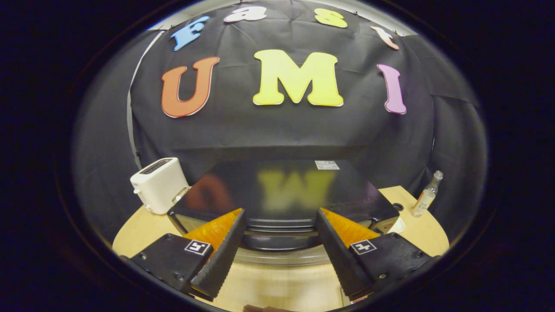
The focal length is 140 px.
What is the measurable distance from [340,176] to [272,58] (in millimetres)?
532

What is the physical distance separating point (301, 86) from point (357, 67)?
0.982ft

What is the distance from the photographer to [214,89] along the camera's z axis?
445 mm

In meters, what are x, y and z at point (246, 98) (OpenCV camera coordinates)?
(-0.114, -0.241, 0.462)

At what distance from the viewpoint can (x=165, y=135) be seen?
1.572 feet

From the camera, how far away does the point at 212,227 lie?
9.8 centimetres

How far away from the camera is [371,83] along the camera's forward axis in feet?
1.365

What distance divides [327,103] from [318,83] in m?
0.093

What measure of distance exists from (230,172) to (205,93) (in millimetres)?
412

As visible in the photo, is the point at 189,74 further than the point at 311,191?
Yes

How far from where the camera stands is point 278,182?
0.753ft

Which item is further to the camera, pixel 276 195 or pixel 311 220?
pixel 276 195

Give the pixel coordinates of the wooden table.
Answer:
[282,286]

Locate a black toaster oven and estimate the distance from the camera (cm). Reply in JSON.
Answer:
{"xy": [282, 191], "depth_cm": 20.5}

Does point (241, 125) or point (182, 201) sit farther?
point (241, 125)

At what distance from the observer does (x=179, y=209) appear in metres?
0.148

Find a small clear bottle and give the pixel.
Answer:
(426, 195)

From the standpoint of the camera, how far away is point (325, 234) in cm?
10.0

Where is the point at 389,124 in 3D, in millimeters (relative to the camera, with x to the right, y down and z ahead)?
(499, -165, 464)

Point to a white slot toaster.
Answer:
(159, 184)

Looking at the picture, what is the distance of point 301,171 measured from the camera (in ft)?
0.872
